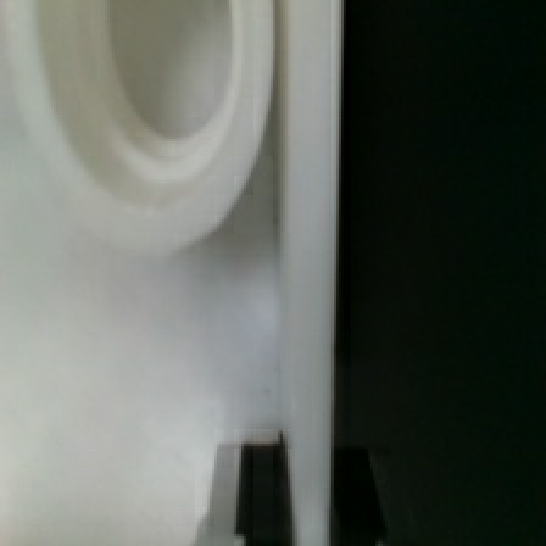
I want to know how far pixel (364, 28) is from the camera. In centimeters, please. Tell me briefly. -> The estimated depth of pixel (364, 28) from the camera is 8.9 centimetres.
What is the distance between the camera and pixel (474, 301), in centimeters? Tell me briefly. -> The distance from the camera to pixel (474, 301) is 10.4 centimetres.
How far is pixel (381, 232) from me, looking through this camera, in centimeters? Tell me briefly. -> The camera is separated from pixel (381, 232) by 9.8 centimetres.
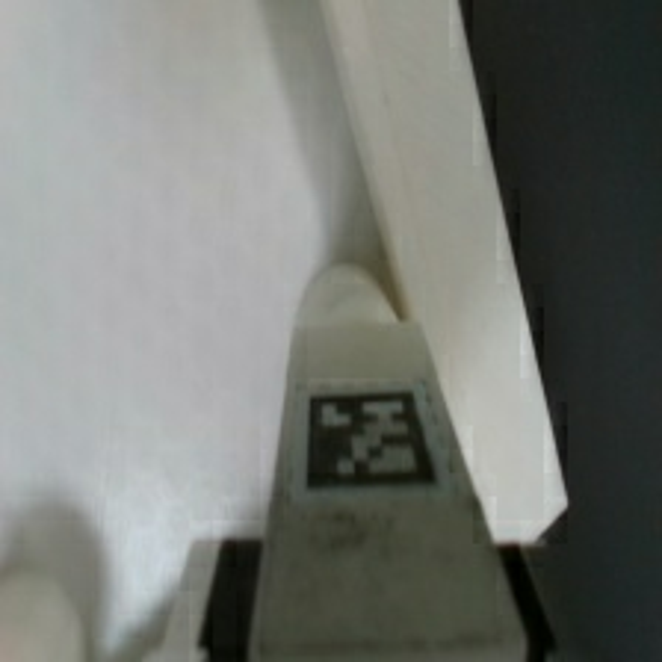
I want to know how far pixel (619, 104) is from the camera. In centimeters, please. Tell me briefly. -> The estimated depth of pixel (619, 104) from the camera is 14.6 centimetres.
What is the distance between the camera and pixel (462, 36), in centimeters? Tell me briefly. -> The distance from the camera to pixel (462, 36) is 11.1 centimetres.
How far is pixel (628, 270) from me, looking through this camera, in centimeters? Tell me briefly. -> The camera is separated from pixel (628, 270) by 15.4 centimetres.
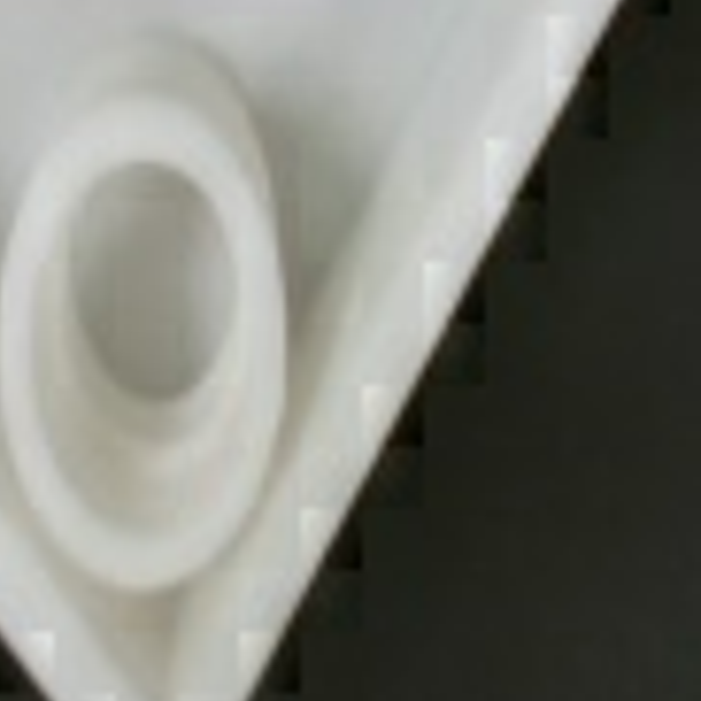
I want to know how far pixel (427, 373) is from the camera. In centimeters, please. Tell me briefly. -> The estimated depth of pixel (427, 373) from the camera is 16.9 centimetres.
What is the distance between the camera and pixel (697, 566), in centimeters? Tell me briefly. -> The distance from the camera to pixel (697, 566) is 17.9 centimetres.
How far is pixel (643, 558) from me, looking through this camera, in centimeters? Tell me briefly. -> The camera is separated from pixel (643, 558) by 17.8 centimetres.
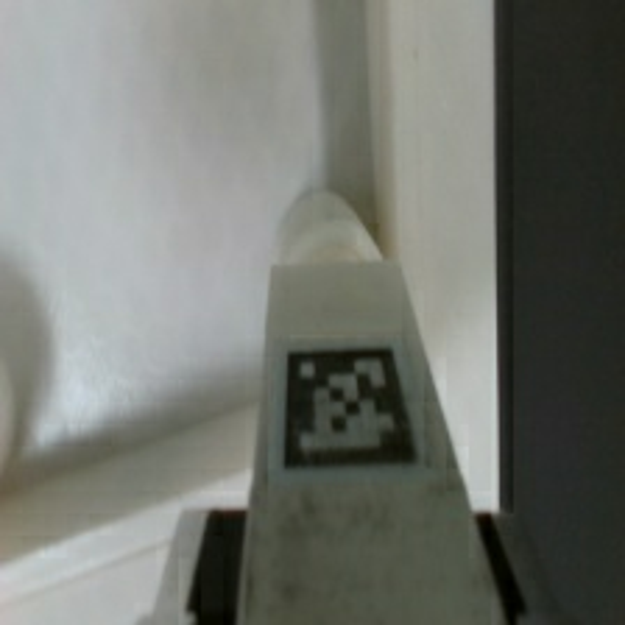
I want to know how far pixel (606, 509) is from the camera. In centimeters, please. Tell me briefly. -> The estimated depth of pixel (606, 509) from the camera is 17.4 centimetres.
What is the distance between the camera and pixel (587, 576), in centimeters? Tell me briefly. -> The distance from the camera to pixel (587, 576) is 17.7 centimetres.
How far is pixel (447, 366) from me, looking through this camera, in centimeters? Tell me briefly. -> The camera is separated from pixel (447, 366) by 12.4 centimetres.
